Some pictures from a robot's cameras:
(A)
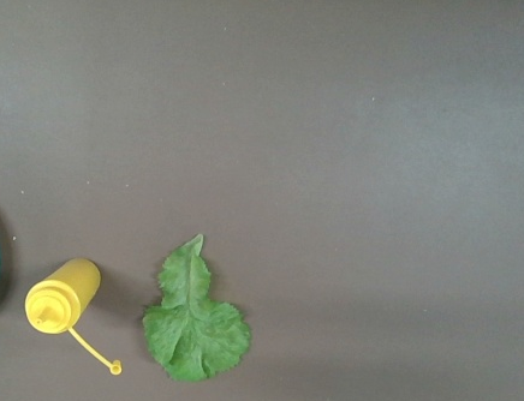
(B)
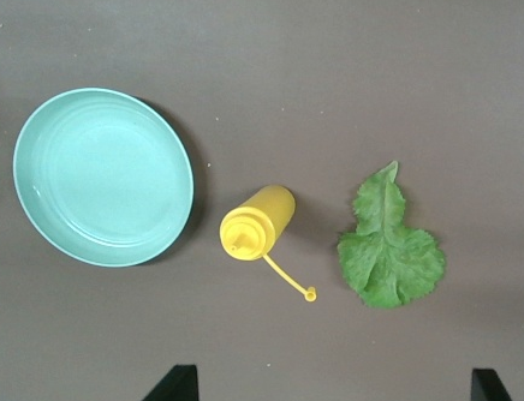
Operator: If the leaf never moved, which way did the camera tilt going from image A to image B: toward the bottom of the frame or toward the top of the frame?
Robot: toward the bottom of the frame
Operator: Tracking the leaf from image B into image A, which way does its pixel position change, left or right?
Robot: left
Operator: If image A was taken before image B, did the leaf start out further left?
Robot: yes
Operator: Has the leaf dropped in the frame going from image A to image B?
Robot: no
